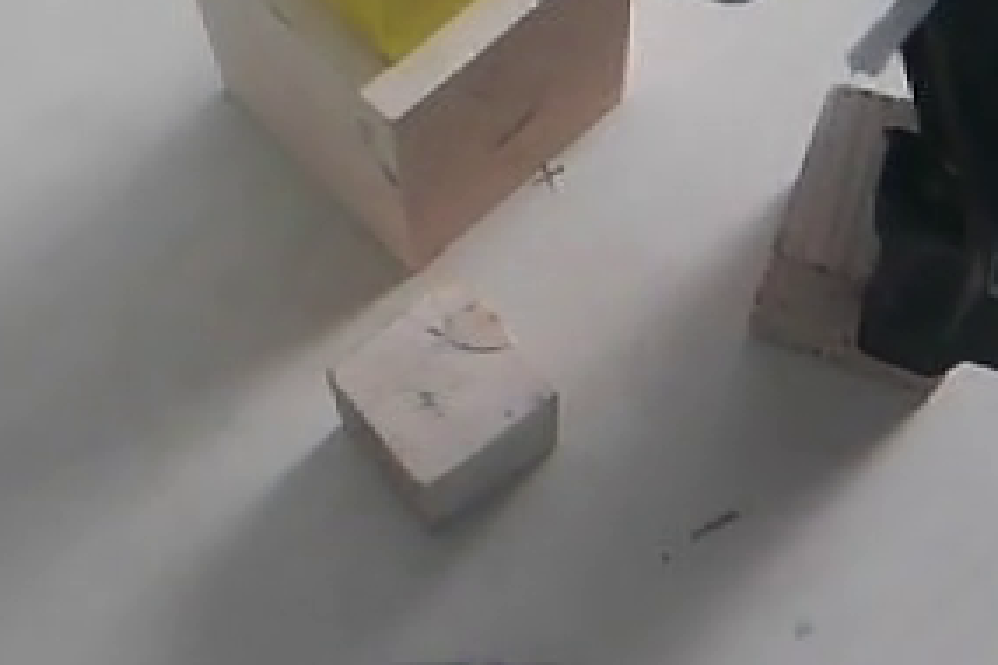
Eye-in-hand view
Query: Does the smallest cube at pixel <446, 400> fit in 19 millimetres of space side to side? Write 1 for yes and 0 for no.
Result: 0
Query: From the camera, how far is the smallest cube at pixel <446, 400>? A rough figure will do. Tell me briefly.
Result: Roughly 398 millimetres from the viewpoint.
